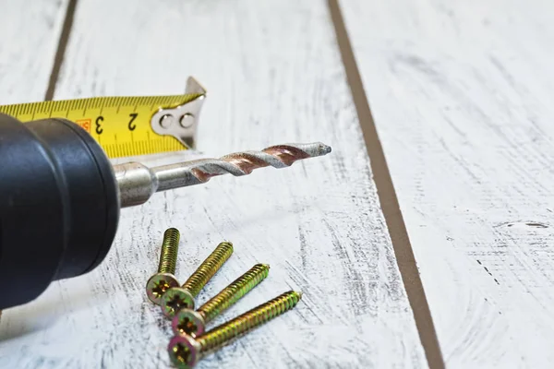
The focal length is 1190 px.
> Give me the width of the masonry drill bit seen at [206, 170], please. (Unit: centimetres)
about 0.6 centimetres
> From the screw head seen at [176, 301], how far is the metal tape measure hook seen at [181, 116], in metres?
about 0.091 metres
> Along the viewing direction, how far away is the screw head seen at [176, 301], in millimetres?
about 302 millimetres
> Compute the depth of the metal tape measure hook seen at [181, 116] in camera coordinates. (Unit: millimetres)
about 377 millimetres
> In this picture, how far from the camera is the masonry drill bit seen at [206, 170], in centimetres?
about 31.7 centimetres
